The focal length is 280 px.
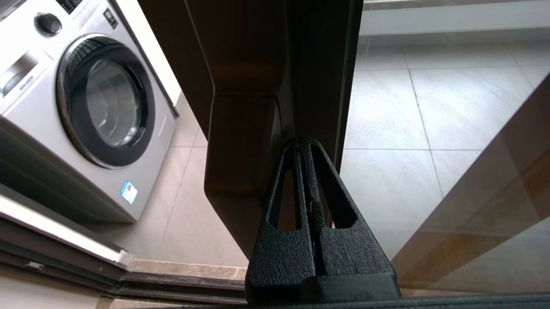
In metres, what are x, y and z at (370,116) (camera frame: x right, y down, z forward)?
(0.473, -0.199, 1.401)

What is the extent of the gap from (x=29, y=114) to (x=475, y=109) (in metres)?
1.749

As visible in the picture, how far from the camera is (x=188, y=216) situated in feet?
4.026

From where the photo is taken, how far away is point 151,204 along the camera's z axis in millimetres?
1287

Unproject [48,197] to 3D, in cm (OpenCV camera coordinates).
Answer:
(-92.2, 16.7, 109.8)

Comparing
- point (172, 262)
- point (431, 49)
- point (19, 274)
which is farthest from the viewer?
point (431, 49)

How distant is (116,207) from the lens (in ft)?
3.724

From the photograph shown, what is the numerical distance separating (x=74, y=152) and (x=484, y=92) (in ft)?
5.891

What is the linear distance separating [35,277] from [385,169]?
1292 millimetres

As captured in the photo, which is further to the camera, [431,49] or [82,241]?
[431,49]

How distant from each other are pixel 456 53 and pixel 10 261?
205.0 cm

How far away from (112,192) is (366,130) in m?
1.155

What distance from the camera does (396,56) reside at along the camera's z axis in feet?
5.182

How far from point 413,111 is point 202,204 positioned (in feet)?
3.687

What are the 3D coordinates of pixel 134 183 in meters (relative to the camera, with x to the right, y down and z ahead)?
(-0.613, 0.118, 1.179)

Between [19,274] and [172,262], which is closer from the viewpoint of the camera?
[19,274]

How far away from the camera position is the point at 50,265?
0.799 m

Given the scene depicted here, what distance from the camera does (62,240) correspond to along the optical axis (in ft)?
2.808

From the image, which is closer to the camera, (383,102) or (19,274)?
(19,274)

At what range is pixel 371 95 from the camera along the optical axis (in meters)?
1.469

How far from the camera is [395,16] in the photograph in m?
1.519

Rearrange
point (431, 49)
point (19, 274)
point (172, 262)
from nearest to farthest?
point (19, 274) < point (172, 262) < point (431, 49)

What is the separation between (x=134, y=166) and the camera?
3.805 ft
